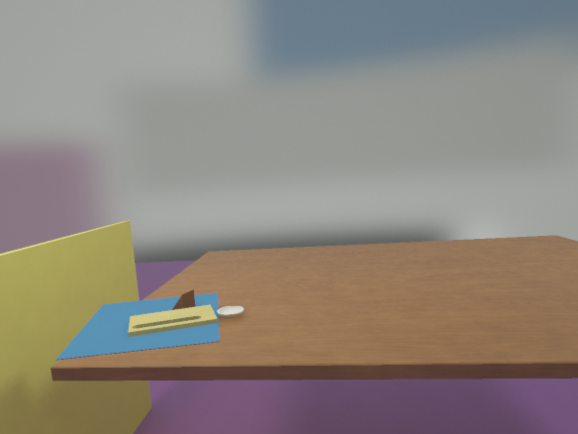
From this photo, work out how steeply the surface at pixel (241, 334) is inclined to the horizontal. 0°
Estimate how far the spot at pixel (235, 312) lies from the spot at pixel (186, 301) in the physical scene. 5 in
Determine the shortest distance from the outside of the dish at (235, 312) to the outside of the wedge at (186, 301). 4 in
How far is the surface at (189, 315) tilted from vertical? 88°
